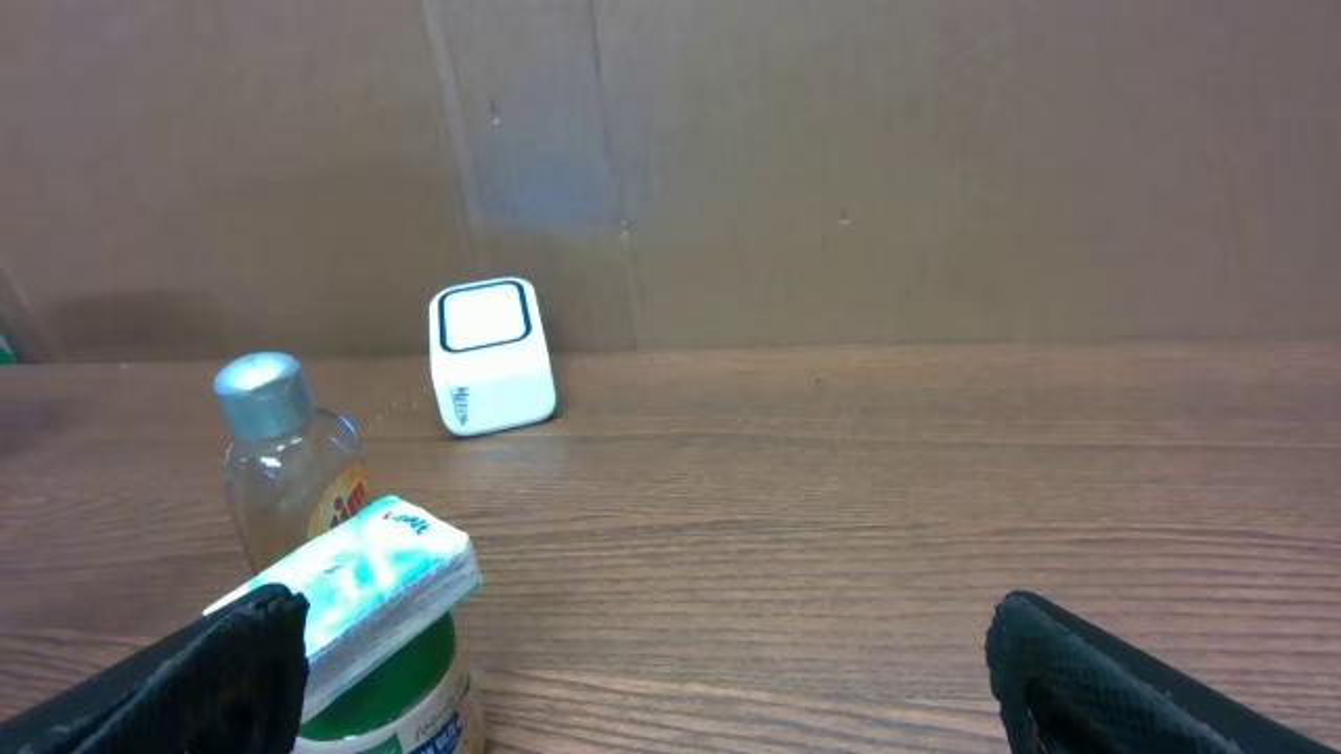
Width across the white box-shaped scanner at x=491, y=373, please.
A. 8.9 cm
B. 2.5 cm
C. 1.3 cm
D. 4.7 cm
A.
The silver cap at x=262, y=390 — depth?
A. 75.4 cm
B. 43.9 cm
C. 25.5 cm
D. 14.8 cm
C.
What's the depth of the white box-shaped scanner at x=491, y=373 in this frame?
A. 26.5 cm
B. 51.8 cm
B.
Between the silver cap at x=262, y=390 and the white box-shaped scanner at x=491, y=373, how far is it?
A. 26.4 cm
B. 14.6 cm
A.
